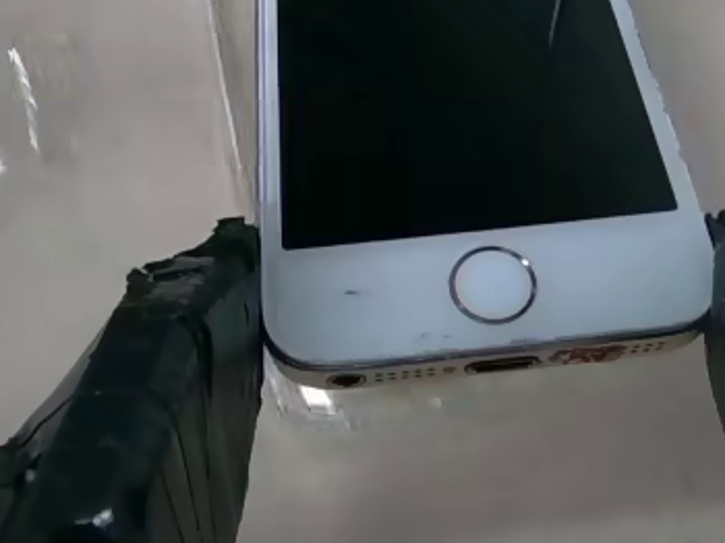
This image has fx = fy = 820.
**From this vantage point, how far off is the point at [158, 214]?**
Approx. 6.2 inches

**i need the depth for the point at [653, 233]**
Approx. 3.9 inches

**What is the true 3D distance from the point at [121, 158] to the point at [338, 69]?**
Approx. 2.6 inches

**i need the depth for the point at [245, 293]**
Approx. 3.6 inches

